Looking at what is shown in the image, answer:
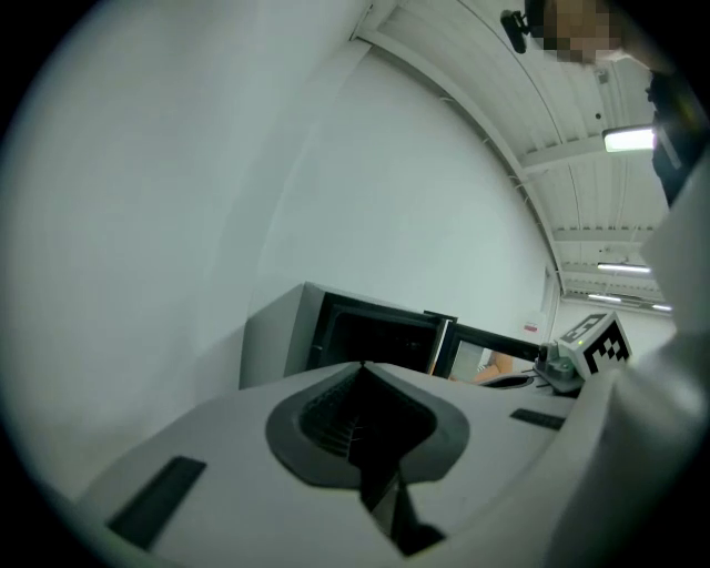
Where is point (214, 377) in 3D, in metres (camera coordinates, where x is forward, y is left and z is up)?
(0.441, 0.519, -0.349)

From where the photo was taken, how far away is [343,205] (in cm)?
66.5

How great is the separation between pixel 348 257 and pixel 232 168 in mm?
543

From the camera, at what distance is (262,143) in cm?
45.6

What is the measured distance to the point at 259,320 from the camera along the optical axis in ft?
1.88

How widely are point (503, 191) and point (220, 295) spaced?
2.29 metres

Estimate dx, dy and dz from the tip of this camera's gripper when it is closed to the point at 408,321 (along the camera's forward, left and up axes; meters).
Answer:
(0.297, -0.118, -0.048)

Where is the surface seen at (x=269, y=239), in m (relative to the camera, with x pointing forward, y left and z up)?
(0.561, 0.328, 0.153)

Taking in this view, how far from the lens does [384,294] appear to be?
2.586ft

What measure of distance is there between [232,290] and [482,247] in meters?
1.53

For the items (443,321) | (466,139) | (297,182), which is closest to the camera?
(443,321)

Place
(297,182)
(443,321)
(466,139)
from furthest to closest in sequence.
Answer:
(466,139)
(297,182)
(443,321)

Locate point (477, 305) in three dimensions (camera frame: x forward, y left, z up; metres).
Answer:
(1.145, -0.926, -0.194)

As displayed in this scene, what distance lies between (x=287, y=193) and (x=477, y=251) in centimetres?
126.7

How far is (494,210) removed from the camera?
1178 mm

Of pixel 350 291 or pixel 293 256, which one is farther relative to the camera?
pixel 350 291

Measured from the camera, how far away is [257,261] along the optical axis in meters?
0.50

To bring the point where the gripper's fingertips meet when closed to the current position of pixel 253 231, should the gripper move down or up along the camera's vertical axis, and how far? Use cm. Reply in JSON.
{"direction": "up", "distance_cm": 21.7}

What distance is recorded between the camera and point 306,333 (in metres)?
0.37

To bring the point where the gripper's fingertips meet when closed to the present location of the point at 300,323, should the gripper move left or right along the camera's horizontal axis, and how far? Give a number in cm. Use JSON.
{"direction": "left", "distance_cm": 19.0}

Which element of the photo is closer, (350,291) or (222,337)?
(222,337)

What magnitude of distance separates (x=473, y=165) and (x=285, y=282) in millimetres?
1573

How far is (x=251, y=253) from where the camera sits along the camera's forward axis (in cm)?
49.2

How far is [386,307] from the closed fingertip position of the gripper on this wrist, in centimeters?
27.1

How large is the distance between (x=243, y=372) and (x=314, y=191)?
784mm

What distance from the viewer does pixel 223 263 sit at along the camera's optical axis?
0.45 metres

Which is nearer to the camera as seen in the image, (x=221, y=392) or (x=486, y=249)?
(x=221, y=392)
